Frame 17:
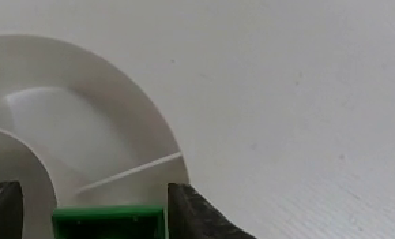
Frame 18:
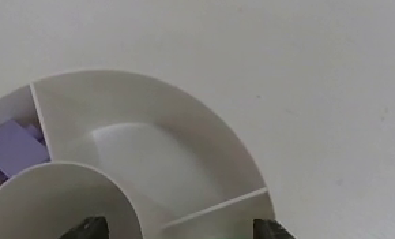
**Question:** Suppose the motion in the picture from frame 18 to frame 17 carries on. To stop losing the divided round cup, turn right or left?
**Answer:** Left

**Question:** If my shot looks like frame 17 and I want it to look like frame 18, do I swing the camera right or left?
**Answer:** Left

